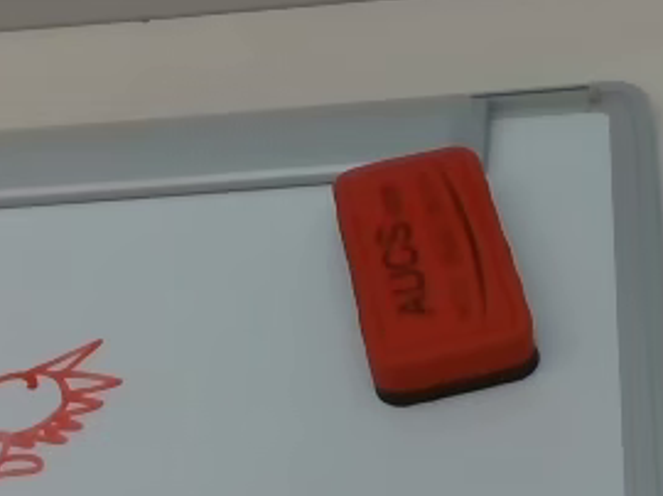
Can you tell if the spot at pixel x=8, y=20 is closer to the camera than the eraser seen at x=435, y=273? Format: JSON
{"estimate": false}

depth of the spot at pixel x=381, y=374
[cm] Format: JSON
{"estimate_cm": 49}

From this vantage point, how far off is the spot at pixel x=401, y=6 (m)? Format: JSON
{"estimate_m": 0.68}

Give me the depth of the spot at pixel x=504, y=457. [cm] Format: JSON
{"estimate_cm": 48}

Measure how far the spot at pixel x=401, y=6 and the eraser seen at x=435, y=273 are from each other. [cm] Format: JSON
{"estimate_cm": 20}

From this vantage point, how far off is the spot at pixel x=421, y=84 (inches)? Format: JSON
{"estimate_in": 25}

